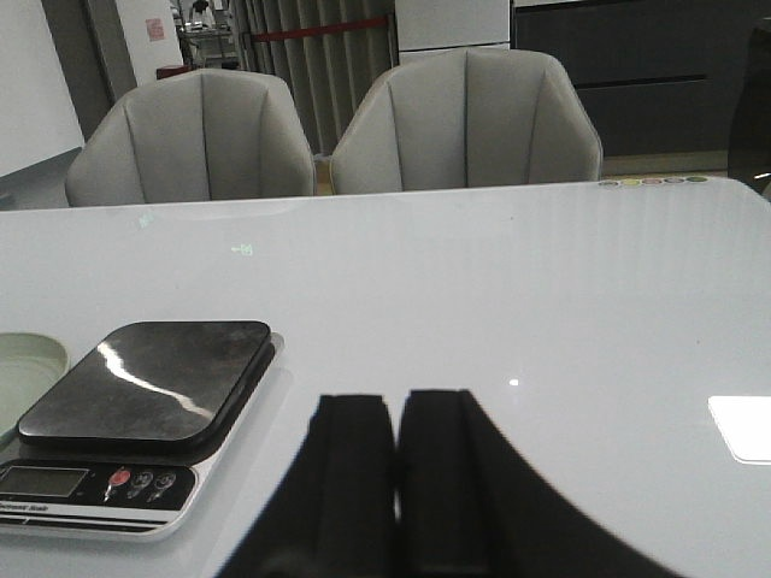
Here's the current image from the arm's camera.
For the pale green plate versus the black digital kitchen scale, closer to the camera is the black digital kitchen scale.
